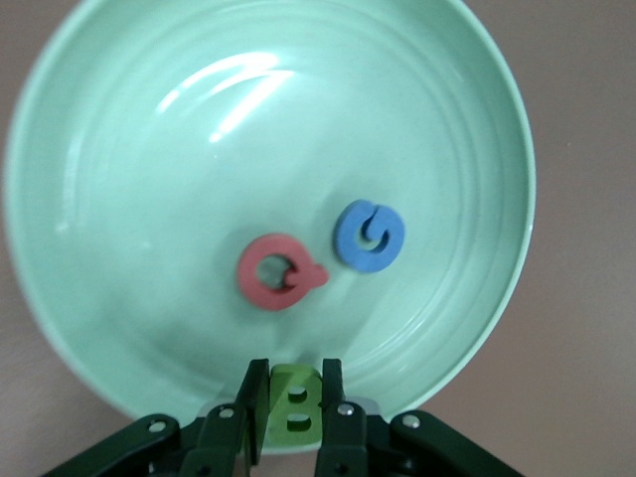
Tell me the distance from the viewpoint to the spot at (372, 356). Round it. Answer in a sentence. In camera coordinates, the spot at (372, 356) has a depth of 18 cm.
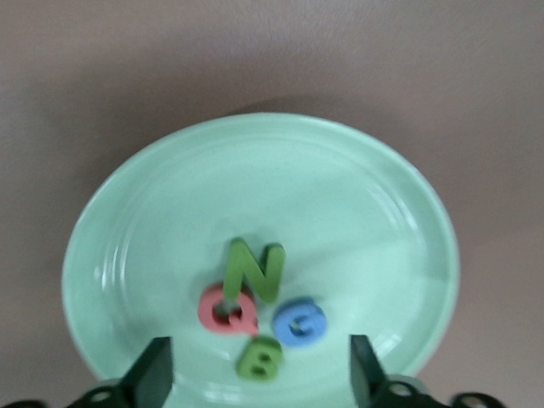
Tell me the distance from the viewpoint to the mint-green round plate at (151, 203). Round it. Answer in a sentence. In camera coordinates, the mint-green round plate at (151, 203) has a depth of 18 cm.
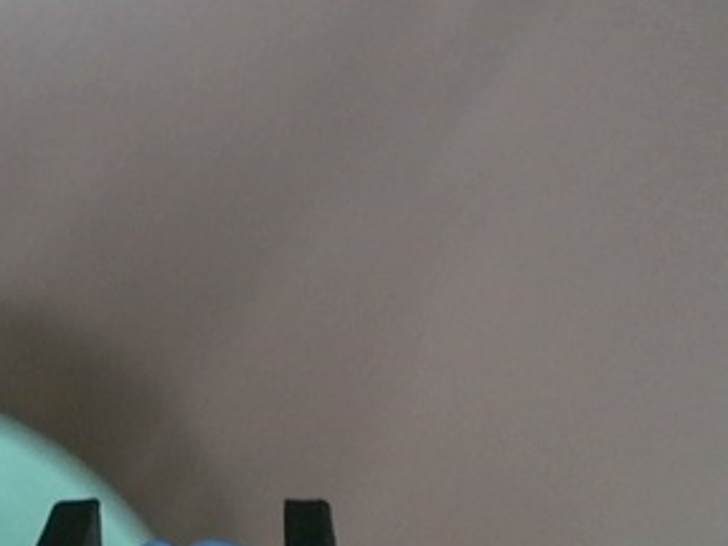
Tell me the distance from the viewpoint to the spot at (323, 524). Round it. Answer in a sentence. In camera coordinates, the spot at (323, 524) has a depth of 15 cm.
